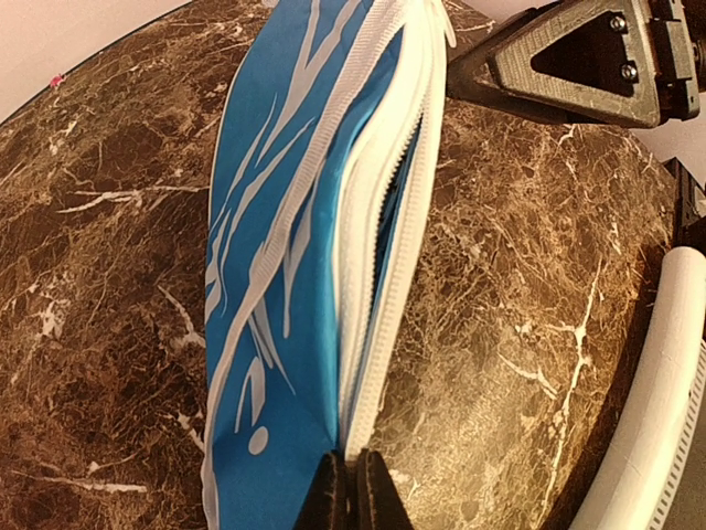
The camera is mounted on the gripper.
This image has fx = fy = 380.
Ranking the spot at pixel (602, 99) and the spot at pixel (324, 419) by depth, the farther comes out as the spot at pixel (602, 99).
Judging by eye, the spot at pixel (306, 369) is 9.8 centimetres from the camera.
Measured from the camera, the closer of the spot at pixel (499, 509) and the spot at pixel (173, 130) is the spot at pixel (499, 509).
The segment joining the spot at pixel (509, 371) and the spot at pixel (306, 369) has a length of 23.7 centimetres.
